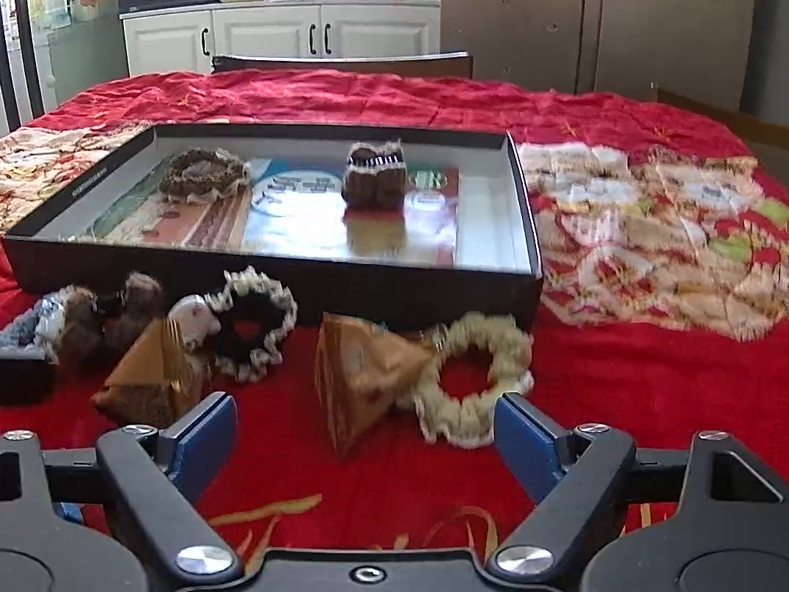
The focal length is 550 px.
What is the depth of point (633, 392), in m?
0.23
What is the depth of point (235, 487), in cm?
19.6
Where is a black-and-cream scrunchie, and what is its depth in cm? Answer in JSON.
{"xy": [253, 331], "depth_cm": 24.7}
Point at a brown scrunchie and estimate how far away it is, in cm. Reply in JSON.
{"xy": [205, 170], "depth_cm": 42.2}
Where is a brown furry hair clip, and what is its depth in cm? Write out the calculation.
Location: (374, 174)
Edges: (343, 177), (408, 177)
Size in the image = 408 - 343 = 65 px
Physical size ~ 4.5 cm
Distance = focal length * physical size / size in the image = 550 * 4.5 / 65 = 38.1 cm
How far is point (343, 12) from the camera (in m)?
1.81
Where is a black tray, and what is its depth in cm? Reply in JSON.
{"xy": [270, 265], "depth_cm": 26.5}
